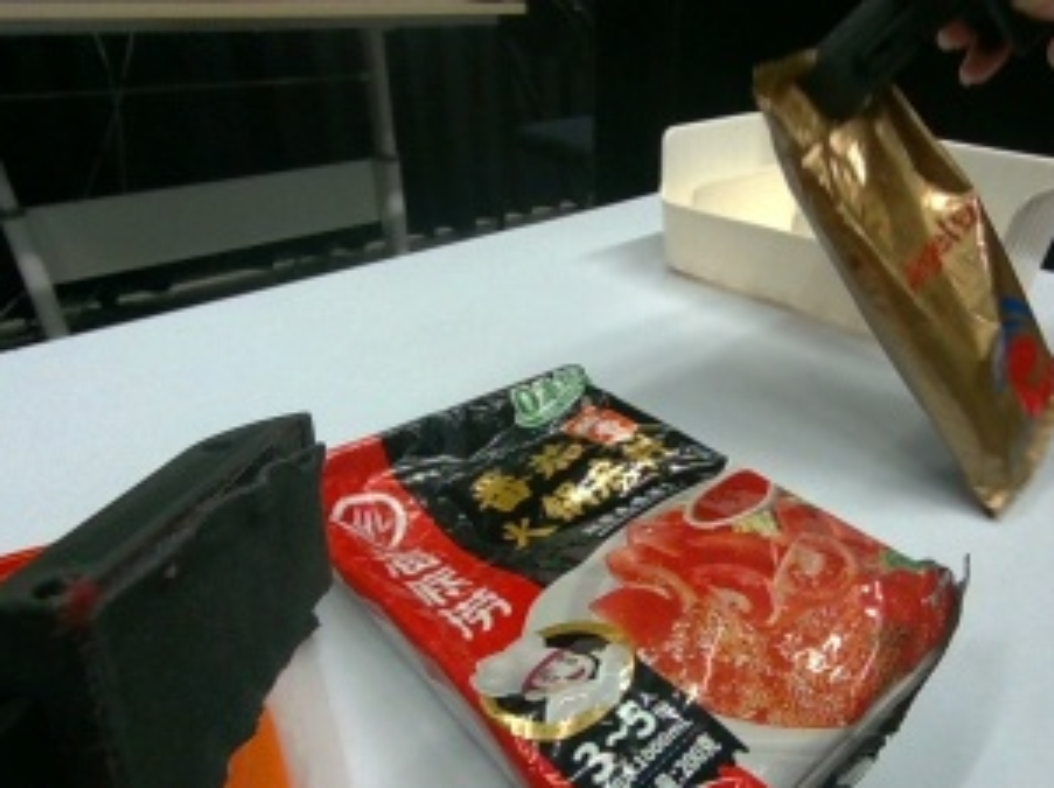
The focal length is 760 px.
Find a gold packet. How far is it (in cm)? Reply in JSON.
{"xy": [887, 201], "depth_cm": 28.3}
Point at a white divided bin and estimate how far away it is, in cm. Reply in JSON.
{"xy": [740, 236], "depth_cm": 47.2}
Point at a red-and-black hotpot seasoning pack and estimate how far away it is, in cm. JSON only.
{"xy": [681, 639], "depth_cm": 19.2}
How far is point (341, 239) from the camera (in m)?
2.254
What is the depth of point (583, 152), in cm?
173.4
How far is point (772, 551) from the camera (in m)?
0.222
